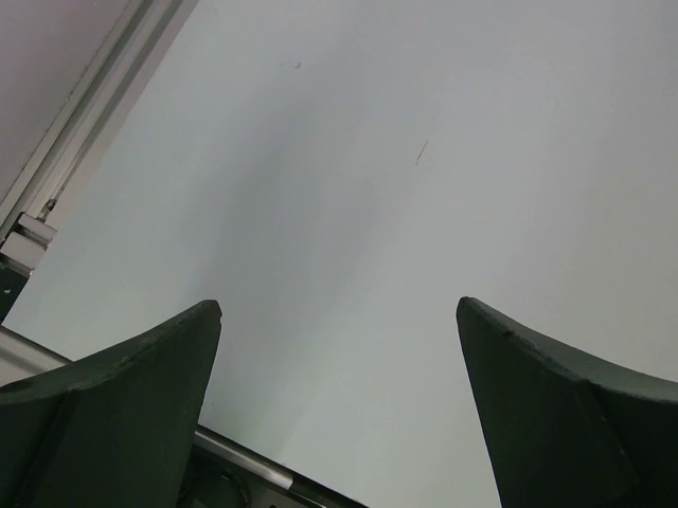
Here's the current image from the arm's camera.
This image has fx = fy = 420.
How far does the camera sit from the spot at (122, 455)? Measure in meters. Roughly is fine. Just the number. 0.08
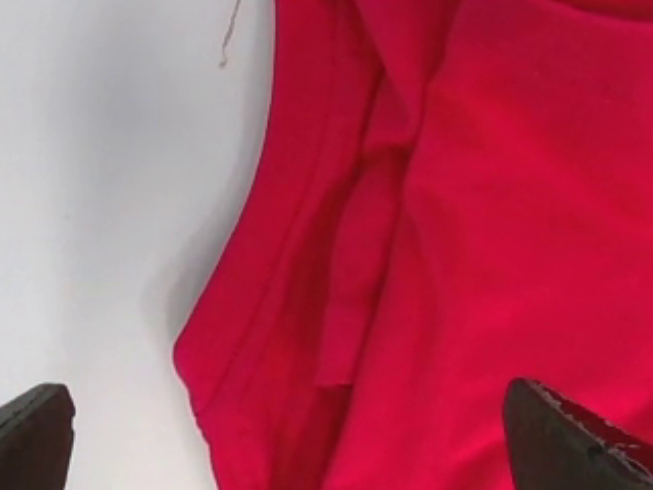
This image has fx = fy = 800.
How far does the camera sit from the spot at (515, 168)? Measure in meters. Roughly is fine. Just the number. 0.21
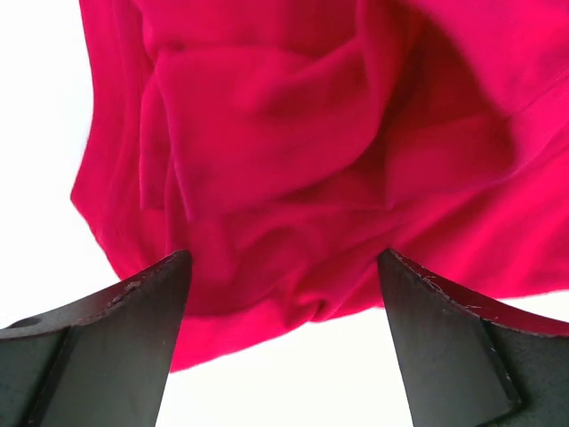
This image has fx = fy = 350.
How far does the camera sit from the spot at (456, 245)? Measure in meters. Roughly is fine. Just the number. 0.15
